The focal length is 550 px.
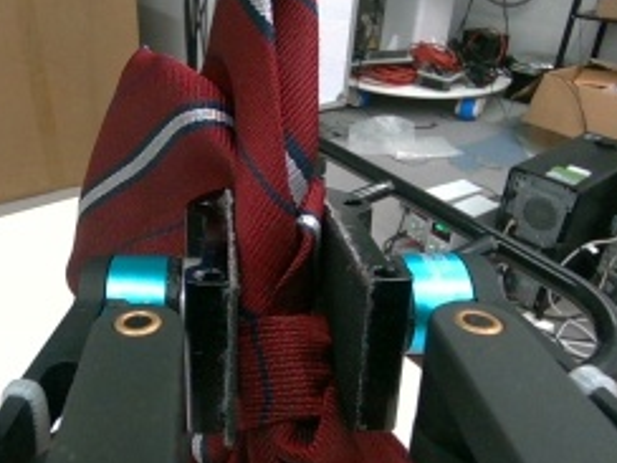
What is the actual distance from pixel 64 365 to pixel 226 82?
0.191ft

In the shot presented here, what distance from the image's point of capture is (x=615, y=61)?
2.919 meters

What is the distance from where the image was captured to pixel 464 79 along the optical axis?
2836 mm

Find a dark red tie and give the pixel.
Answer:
[238, 150]

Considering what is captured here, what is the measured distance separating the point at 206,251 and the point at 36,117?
1842mm

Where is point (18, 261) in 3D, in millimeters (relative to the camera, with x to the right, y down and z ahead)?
(-258, 28, 458)

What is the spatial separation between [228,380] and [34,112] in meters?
1.849

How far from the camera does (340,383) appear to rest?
8.8cm

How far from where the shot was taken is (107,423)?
0.050 metres

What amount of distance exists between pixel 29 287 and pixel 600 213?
1416mm

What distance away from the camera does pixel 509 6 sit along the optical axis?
3.134 m

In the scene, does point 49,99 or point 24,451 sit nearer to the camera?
point 24,451

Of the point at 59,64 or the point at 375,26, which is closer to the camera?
the point at 59,64

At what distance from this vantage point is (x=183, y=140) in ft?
0.324

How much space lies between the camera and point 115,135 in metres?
0.118

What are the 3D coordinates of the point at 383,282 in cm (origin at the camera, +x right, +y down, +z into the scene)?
(1.0, 0.7, 7.7)

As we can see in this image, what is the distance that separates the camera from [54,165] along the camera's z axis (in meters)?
1.775

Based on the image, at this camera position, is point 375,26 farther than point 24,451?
Yes
